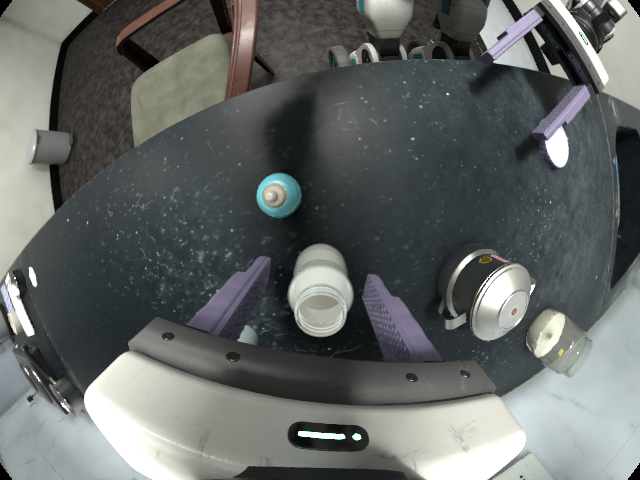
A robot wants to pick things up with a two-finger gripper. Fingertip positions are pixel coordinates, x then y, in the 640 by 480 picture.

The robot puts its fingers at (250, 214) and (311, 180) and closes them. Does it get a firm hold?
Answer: Yes

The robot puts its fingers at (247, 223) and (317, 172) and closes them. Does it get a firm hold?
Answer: Yes

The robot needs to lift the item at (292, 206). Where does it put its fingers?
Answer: [[275, 165], [284, 225]]

